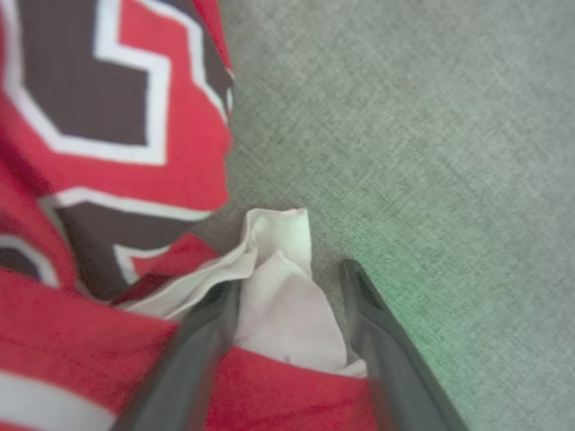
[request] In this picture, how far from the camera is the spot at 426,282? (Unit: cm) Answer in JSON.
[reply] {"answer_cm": 10.1}
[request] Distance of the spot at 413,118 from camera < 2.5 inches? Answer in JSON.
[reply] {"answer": false}
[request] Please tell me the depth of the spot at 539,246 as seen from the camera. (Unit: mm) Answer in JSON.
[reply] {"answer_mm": 104}
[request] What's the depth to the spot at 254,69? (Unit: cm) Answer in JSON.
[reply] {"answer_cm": 8.4}
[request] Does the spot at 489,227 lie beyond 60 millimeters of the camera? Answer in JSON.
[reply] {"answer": true}
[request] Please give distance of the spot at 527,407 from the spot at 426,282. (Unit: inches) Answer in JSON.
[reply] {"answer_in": 3.0}
